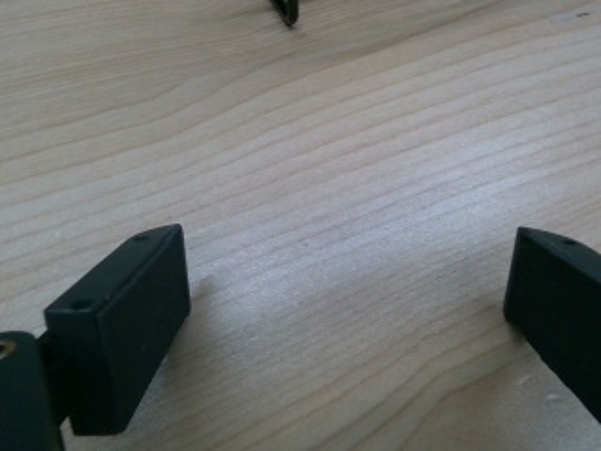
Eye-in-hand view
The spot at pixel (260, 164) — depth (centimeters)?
approximately 12.3 cm

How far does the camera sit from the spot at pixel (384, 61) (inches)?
approximately 5.7 in

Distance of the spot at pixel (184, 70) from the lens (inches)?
approximately 5.6 in

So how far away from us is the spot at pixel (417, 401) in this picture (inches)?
approximately 3.6 in

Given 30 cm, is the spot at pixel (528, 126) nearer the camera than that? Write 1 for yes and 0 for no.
1

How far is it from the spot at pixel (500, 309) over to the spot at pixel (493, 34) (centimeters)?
approximately 10.7 cm

